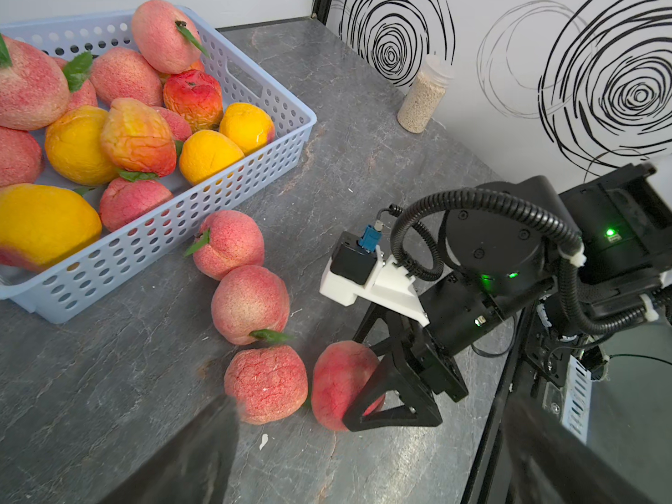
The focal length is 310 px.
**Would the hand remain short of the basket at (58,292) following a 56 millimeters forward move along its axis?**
Yep.

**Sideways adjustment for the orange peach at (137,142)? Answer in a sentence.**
The side-to-side move that centers the gripper on the orange peach at (137,142) is 212 millimeters to the left.

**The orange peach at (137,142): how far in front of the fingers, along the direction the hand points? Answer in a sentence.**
Moving straight along its axis, the tool tip reaches the level of the orange peach at (137,142) after 222 millimeters.

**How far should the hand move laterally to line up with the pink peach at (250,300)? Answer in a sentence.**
To line the gripper up with the pink peach at (250,300), it needs to move 103 millimeters to the left.

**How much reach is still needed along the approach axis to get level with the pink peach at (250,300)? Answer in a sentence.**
Only counting the approach direction, the pink peach at (250,300) is forward of the fingertip plane by 149 millimeters.

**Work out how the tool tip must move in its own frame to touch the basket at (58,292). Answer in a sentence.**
In the end effector's frame, the offset from the fingertips to the basket at (58,292) is 237 millimeters to the left, 55 millimeters down and 127 millimeters forward.

